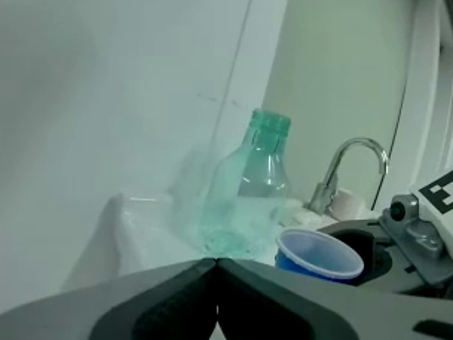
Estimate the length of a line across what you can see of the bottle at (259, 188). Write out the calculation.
Real span ≈ 12.3 cm
Edges: (213, 178), (287, 195)
Span in pixels = √((287 − 213)² + (195 − 178)²) = 76 px
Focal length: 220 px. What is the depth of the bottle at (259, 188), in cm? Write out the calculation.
Depth = focal length × real span ÷ span in pixels = 220 × 12.3 ÷ 76 = 35.6 cm
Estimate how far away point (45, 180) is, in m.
0.304
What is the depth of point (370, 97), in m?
1.083
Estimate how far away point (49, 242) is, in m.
0.323
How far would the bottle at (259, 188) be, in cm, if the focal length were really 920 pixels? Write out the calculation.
Depth = focal length × real span ÷ span in pixels = 920 × 12.3 ÷ 76 = 148.9 cm
